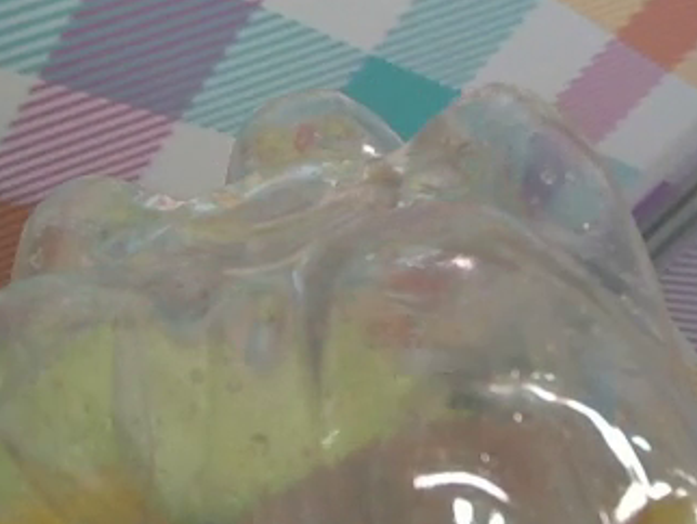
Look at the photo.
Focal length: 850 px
I need to know which of the point at 689,113 and the point at 7,182 is farther from the camera. Answer in a sentence.
Of the point at 689,113 and the point at 7,182, the camera is farther from the point at 689,113.
camera to the point at 130,180 distance pls
Answer in a sentence.
The range from the camera to the point at 130,180 is 20.8 inches.
Does the point at 602,48 sit beyond the 30 inches mark from the camera? (yes/no)
no
Depth to the point at 104,107, please. Answer in a sentence.
In camera coordinates, the point at 104,107 has a depth of 18.7 inches.
